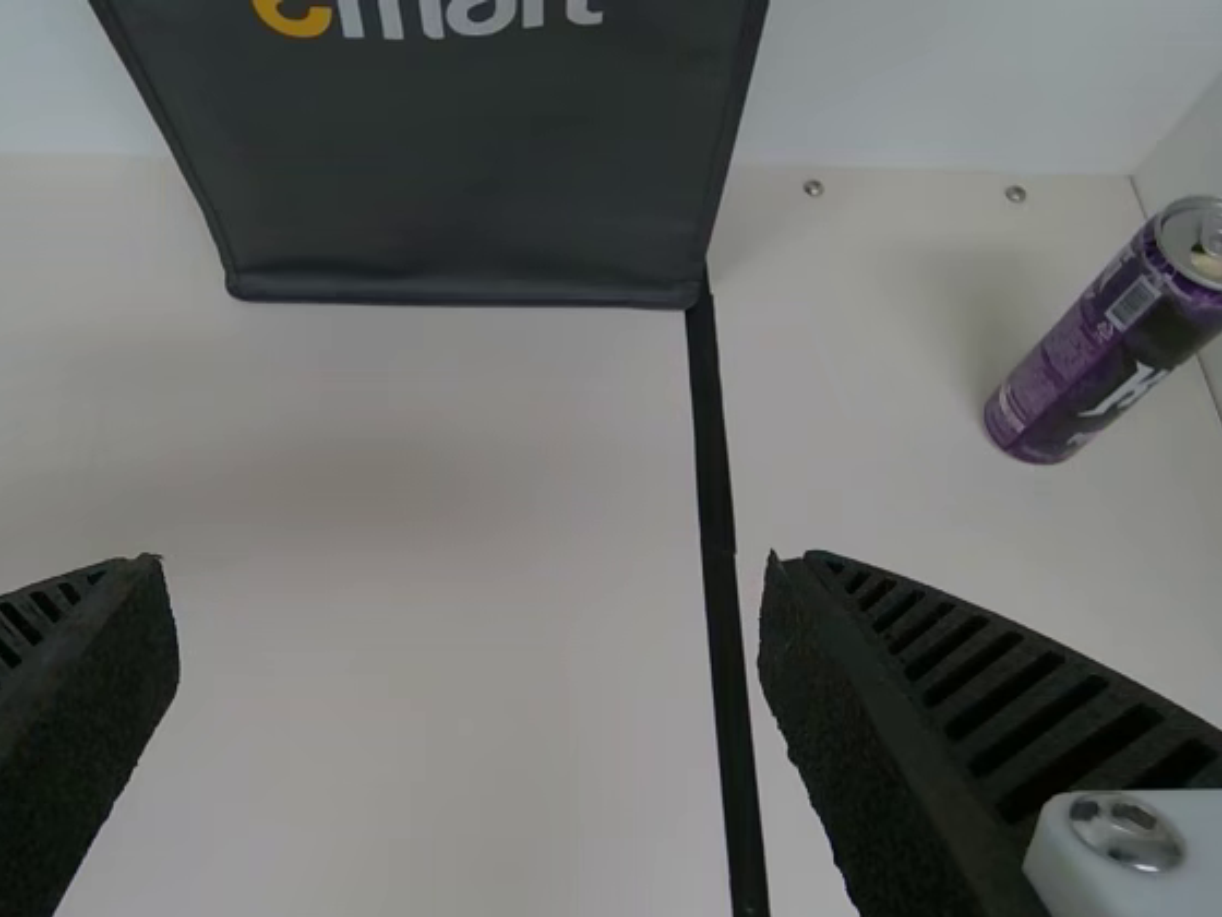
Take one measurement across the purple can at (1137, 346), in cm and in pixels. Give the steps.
Physical size ≈ 5.5 cm
Endpoints: (1081, 296), (1169, 375)
Apparent size = √((1169 - 1081)² + (375 - 296)²) = 118 px
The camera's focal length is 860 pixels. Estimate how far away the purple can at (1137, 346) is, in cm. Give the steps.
Distance = focal length · physical size / apparent size = 860 · 5.5 / 118 = 40.1 cm
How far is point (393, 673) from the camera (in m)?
0.44
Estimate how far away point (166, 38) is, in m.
0.38
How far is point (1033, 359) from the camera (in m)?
0.46
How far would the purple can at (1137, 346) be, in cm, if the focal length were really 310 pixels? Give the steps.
Distance = focal length · physical size / apparent size = 310 · 5.5 / 118 = 14.4 cm
